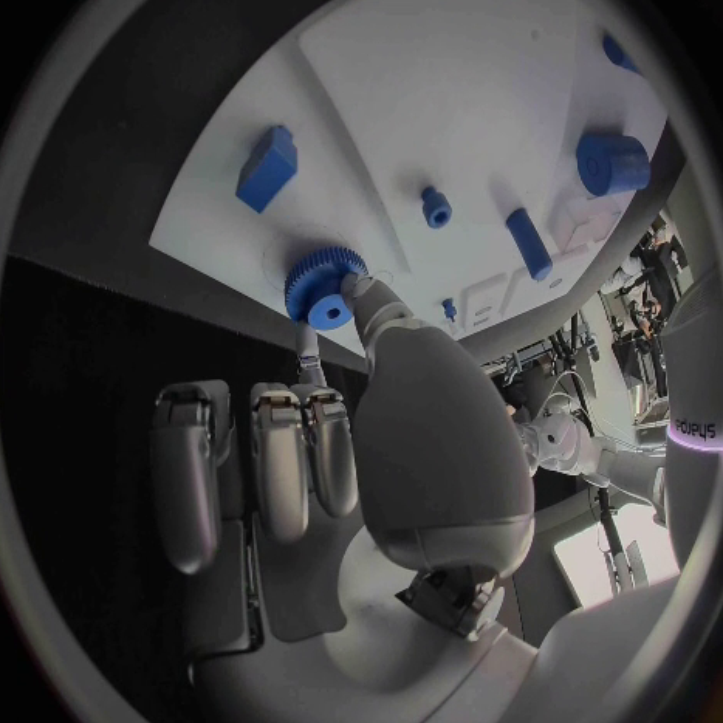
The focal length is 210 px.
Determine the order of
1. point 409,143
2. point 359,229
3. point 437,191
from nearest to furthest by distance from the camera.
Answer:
1. point 409,143
2. point 437,191
3. point 359,229

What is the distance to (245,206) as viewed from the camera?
8.4 centimetres

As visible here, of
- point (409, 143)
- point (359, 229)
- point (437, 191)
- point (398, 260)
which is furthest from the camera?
point (398, 260)

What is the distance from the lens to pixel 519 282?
19.2 centimetres

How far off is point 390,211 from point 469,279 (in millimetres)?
129

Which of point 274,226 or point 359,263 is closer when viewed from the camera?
point 274,226

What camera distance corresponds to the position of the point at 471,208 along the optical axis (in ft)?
0.322

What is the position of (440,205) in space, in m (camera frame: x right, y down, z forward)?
(0.036, -0.056, 0.081)

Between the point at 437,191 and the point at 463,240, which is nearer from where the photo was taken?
the point at 437,191

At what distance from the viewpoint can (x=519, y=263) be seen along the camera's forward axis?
17.3 cm

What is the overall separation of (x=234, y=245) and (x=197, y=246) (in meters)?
0.023

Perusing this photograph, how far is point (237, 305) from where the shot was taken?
0.485 ft

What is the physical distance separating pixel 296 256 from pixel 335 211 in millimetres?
36

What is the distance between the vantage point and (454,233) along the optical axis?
0.381 feet

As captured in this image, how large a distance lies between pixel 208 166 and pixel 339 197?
0.065m

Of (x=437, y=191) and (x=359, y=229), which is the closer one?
(x=437, y=191)

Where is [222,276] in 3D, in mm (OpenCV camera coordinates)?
(-91, -45, 115)

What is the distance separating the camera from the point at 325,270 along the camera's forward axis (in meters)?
0.125

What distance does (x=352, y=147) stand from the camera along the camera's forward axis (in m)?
0.074

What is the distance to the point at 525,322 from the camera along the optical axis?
14.93 inches

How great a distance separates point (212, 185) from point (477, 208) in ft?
0.453

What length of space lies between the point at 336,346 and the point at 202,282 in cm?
16.7

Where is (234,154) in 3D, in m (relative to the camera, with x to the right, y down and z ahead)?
(-0.053, -0.070, 0.061)
